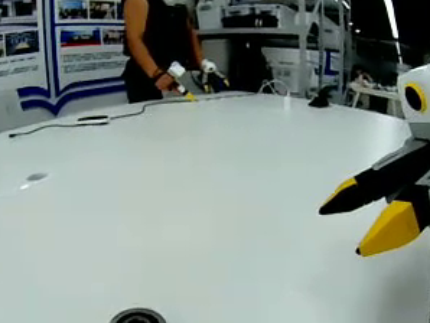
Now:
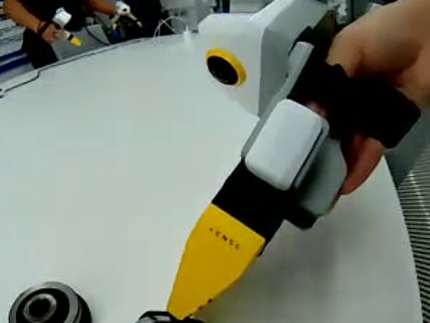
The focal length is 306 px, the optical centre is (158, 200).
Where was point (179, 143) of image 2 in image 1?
[266, 215]
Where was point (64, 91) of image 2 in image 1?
[168, 135]
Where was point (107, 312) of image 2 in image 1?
out of view
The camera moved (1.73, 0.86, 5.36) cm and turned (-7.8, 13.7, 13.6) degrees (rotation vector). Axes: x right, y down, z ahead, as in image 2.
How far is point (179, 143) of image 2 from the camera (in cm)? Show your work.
Same point in image 1: (266, 215)
Lens distortion: too large to triangulate
Estimated depth ≈ 32.7 cm
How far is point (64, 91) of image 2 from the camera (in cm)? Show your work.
Same point in image 1: (168, 135)
Lens distortion: too large to triangulate
Estimated depth ≈ 64.2 cm
